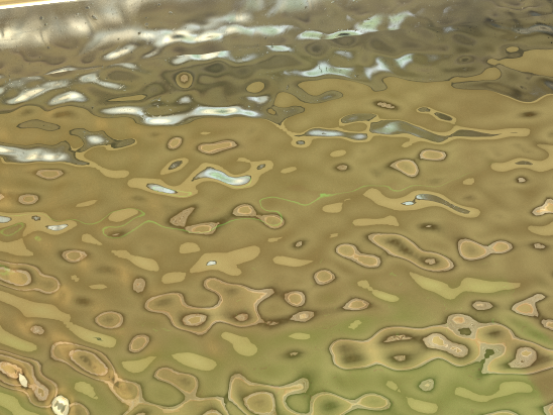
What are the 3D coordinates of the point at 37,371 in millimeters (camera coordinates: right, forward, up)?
(-231, 870, -158)

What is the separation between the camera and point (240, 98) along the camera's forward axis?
1137 mm

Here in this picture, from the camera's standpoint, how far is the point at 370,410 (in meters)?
0.85

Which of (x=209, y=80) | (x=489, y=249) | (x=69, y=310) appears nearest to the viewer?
(x=69, y=310)

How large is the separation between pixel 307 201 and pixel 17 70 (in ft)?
1.44

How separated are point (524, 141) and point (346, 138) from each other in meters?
0.21

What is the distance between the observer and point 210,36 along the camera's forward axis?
118cm

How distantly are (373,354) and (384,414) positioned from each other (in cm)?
6

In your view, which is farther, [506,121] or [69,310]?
[506,121]

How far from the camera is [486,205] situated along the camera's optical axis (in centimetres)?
102

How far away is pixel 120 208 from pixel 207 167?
117mm

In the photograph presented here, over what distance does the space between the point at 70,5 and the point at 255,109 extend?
27 centimetres

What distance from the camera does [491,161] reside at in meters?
1.07

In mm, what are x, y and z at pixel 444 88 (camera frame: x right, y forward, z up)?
(213, 1149, 152)

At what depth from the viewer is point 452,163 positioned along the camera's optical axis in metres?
1.06

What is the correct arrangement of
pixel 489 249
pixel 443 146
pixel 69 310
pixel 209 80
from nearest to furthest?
1. pixel 69 310
2. pixel 489 249
3. pixel 443 146
4. pixel 209 80

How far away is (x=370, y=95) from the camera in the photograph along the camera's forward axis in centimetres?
114

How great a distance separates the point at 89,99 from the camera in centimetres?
113

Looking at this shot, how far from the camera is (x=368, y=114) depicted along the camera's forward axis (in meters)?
1.12

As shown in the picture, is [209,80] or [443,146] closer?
[443,146]

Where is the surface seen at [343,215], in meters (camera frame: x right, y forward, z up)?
(0.07, 1.01, -0.01)

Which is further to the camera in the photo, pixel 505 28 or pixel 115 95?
pixel 505 28

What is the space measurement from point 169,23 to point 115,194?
26cm
